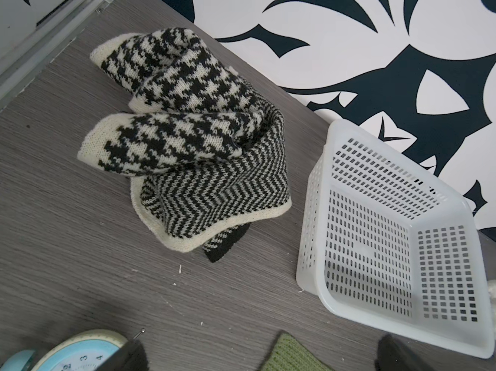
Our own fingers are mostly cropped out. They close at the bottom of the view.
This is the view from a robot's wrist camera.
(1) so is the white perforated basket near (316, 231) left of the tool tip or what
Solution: no
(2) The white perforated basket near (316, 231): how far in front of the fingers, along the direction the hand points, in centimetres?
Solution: Approximately 19.5 centimetres.
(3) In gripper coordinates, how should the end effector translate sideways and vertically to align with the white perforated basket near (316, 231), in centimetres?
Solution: Right 7.2 centimetres and down 6.2 centimetres.
